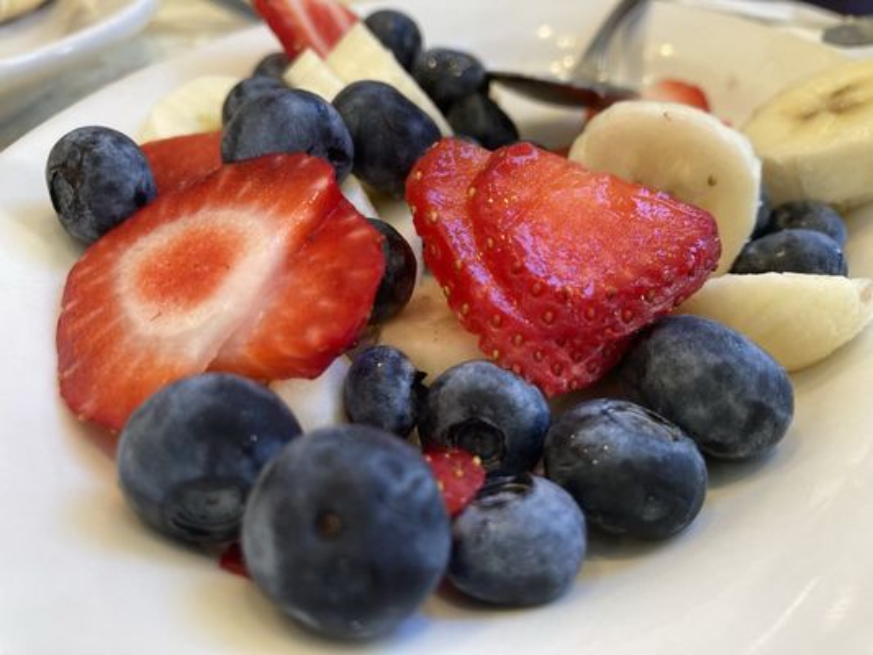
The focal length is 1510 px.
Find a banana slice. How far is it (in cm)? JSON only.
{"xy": [678, 161], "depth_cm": 18.6}
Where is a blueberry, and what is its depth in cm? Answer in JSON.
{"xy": [348, 531], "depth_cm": 12.1}
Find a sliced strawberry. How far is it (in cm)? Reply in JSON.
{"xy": [554, 254], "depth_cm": 15.7}
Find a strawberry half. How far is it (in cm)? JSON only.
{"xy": [202, 285], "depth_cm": 15.3}
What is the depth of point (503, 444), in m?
0.15
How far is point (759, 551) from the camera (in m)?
0.14
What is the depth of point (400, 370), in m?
0.15
